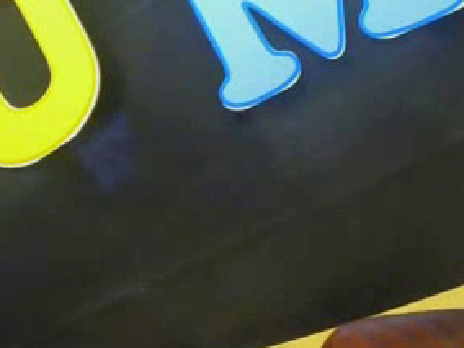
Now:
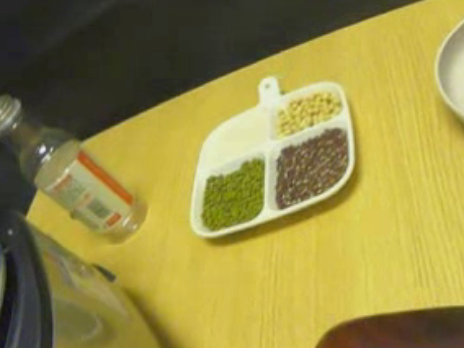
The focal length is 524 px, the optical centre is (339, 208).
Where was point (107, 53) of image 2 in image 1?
[120, 328]
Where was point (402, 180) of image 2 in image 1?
out of view
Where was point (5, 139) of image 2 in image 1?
out of view
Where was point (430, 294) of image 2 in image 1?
out of view
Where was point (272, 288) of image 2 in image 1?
out of view
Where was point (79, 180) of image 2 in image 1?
out of view
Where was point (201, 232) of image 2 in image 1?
out of view
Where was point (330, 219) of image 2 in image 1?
out of view
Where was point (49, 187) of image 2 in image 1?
out of view
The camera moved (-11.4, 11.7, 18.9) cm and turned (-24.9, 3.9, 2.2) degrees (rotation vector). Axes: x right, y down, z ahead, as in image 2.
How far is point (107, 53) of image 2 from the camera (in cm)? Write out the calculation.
Same point in image 1: (120, 328)
Lens distortion: too large to triangulate
Estimated depth ≈ 60.0 cm
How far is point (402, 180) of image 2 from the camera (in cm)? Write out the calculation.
Same point in image 1: out of view, so can't triangulate
Estimated depth ≈ 38.7 cm
